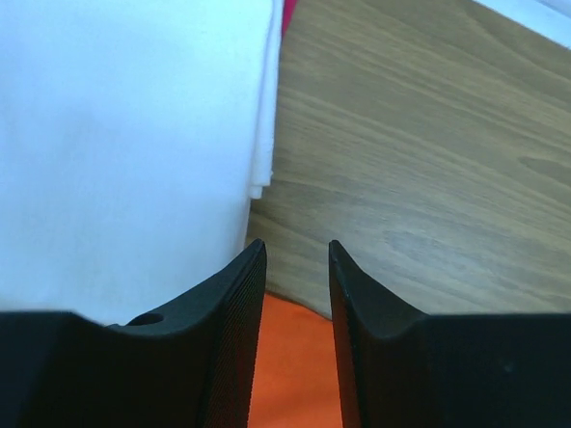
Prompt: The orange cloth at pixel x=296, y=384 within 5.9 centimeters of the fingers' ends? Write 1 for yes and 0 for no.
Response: 0

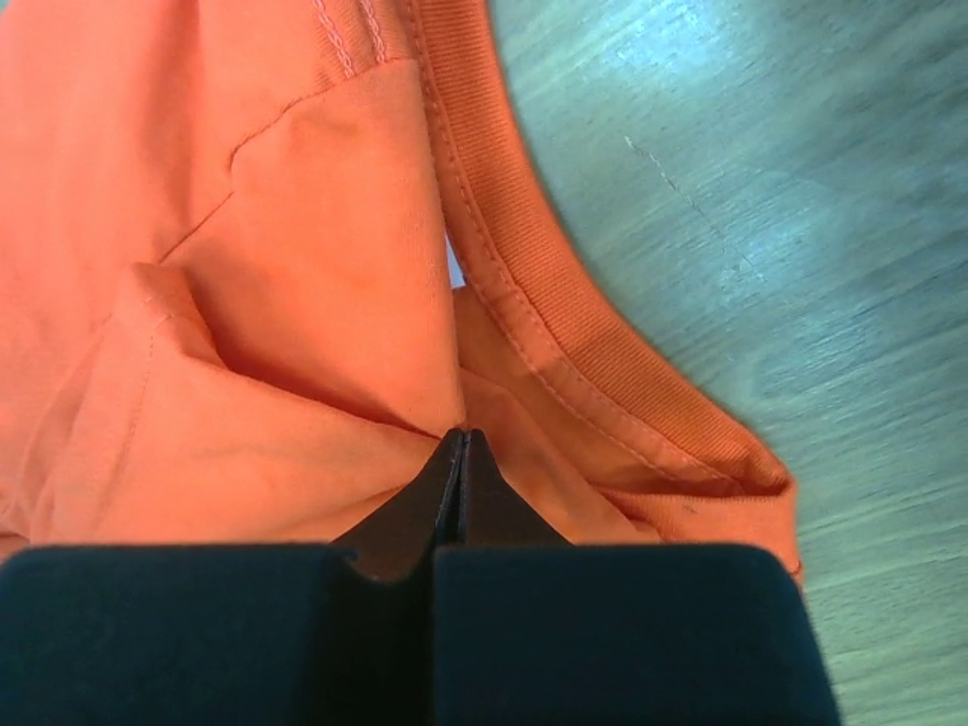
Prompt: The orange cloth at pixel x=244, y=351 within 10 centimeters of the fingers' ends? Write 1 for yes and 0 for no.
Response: 1

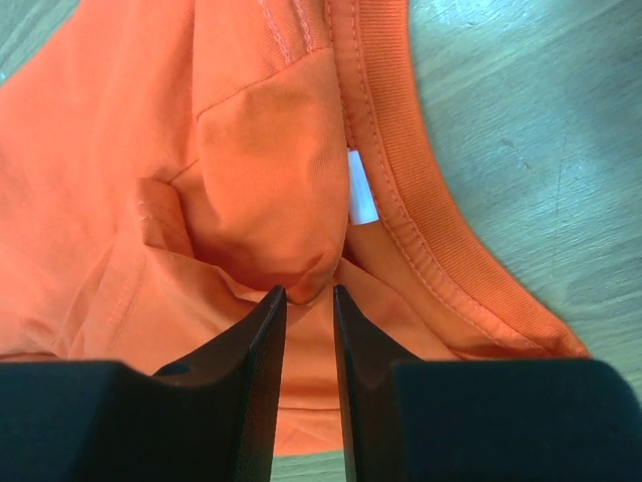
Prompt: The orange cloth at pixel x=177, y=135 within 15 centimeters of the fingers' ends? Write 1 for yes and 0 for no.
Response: 1

